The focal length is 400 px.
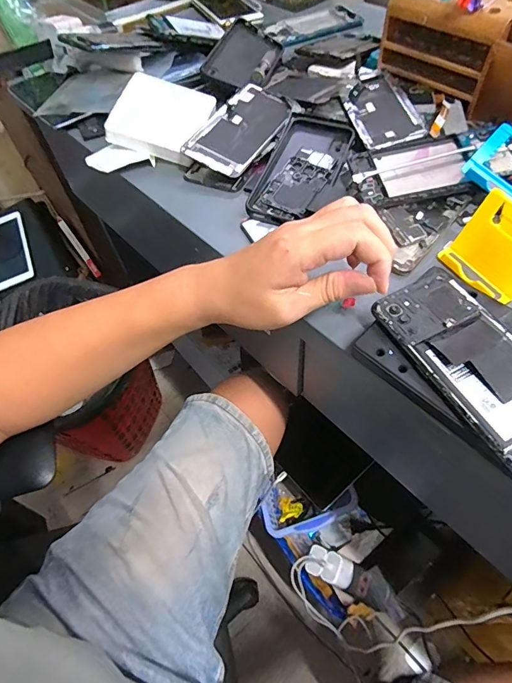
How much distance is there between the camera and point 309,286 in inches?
11.82

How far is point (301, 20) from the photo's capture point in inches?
25.71

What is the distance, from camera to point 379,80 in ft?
1.57

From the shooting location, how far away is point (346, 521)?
721mm

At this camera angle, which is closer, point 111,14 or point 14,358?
point 14,358

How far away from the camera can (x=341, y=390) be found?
72.4 cm

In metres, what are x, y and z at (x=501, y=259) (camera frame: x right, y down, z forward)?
(0.200, -0.067, 0.328)

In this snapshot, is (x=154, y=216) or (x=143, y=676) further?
(x=154, y=216)

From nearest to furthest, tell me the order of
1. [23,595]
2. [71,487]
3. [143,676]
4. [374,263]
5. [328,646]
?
[374,263] < [143,676] < [23,595] < [328,646] < [71,487]

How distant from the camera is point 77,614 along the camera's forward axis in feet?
1.32

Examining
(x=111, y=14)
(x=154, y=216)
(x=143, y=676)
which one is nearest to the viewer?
(x=143, y=676)

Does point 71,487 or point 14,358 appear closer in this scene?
point 14,358

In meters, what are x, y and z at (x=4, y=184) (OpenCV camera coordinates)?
(-0.784, -0.490, 1.256)

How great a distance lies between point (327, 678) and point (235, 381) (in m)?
0.63

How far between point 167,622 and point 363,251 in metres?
0.41

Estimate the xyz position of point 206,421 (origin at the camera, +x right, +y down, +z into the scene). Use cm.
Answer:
(-6.3, 10.3, 51.6)

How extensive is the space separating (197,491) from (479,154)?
0.46m

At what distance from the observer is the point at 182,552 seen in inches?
17.46

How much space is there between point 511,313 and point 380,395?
402mm

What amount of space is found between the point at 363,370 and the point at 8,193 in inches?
48.19

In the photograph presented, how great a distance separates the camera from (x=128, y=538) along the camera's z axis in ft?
1.43

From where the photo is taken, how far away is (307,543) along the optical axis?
28.29 inches

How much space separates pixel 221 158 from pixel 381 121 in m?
0.18
